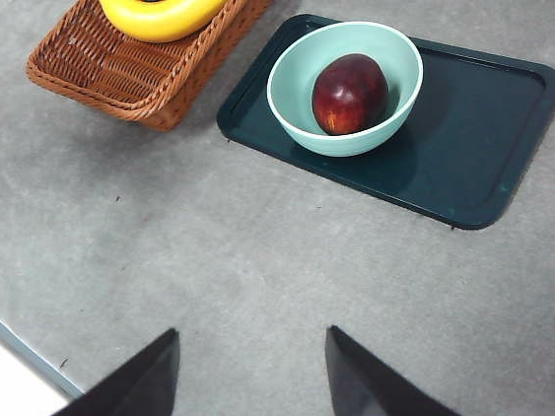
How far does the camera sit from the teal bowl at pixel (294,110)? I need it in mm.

388 mm

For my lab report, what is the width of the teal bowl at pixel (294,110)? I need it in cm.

11.9 cm

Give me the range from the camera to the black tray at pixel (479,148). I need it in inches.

14.0 in

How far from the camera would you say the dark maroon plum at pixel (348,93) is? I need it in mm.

346 mm

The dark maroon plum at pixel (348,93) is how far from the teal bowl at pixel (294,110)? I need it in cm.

5.7 cm

